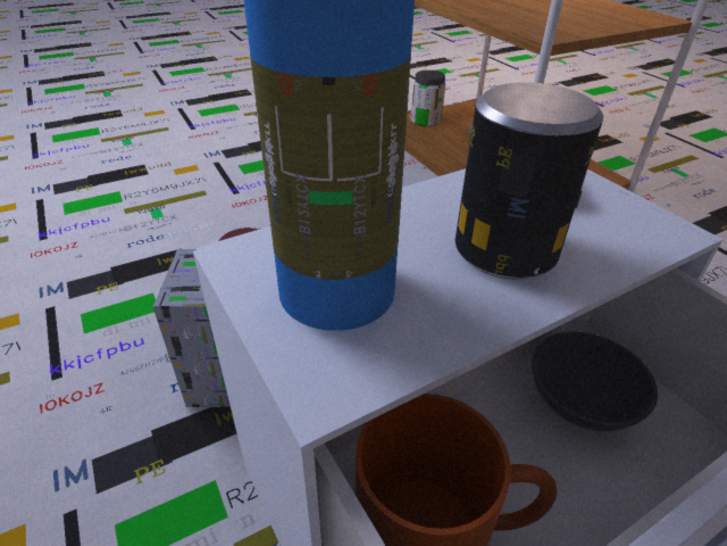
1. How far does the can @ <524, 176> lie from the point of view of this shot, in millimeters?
It's about 298 millimetres away.
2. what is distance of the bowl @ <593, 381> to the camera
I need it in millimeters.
Approximately 450 millimetres.
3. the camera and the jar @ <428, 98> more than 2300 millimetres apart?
No
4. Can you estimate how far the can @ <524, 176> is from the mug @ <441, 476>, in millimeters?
About 213 millimetres, straight-line.
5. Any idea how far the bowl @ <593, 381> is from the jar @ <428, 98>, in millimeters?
I'd say 861 millimetres.
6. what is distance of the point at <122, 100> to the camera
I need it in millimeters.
I'd estimate 1348 millimetres.
